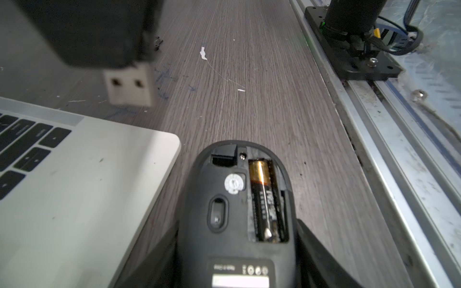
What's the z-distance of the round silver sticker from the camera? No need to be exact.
Maybe 8 cm.

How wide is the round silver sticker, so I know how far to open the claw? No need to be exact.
1 cm, roughly.

